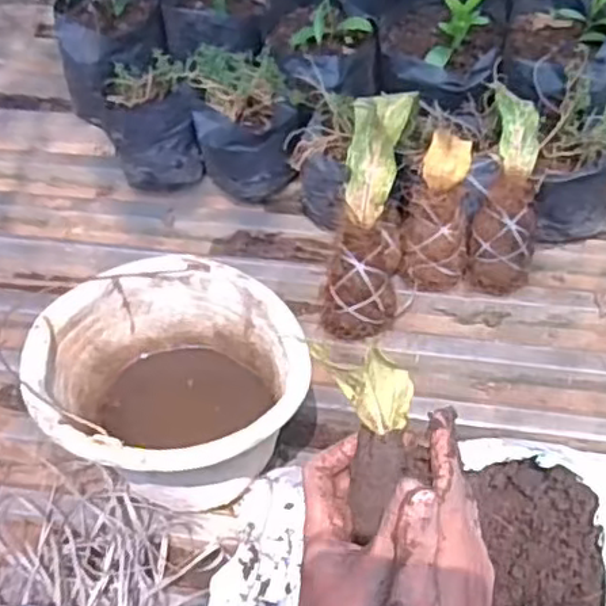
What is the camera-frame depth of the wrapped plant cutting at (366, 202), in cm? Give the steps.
Edge pixels: (378, 96), (356, 341)
True size across the line of sight ≈ 27.5 cm
Size in the image = √((378 - 356)² + (341 - 96)²) = 246 px
Focal length ≈ 780 px
Distance = focal length · true size / size in the image = 780 · 27.5 / 246 = 87.2 cm
